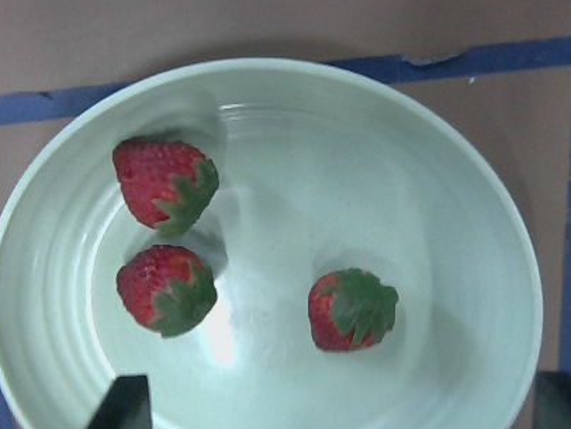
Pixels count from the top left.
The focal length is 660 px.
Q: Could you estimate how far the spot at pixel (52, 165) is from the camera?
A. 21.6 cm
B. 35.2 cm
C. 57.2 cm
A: A
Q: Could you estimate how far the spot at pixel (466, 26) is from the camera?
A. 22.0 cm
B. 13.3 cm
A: A
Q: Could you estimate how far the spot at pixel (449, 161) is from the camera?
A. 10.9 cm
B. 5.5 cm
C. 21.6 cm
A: C
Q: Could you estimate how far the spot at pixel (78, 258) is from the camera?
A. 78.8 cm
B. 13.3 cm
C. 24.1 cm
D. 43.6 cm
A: C
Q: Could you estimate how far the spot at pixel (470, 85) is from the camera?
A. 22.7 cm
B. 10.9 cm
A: A
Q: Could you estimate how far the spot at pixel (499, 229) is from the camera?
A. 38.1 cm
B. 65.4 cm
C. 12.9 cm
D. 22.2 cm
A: D
